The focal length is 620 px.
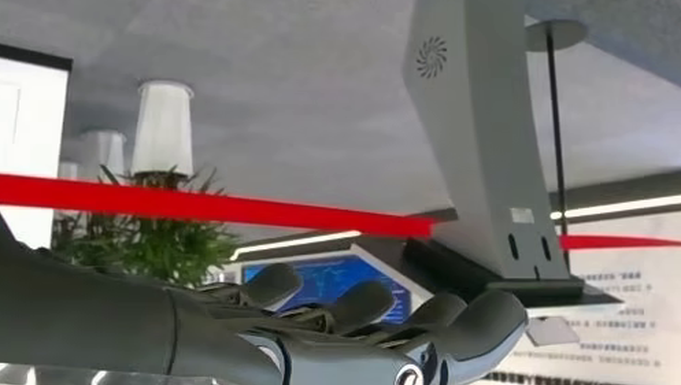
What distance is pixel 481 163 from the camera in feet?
3.958

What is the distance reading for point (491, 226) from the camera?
117.0 cm

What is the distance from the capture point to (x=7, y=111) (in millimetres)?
2713

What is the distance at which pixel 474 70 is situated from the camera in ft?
4.125
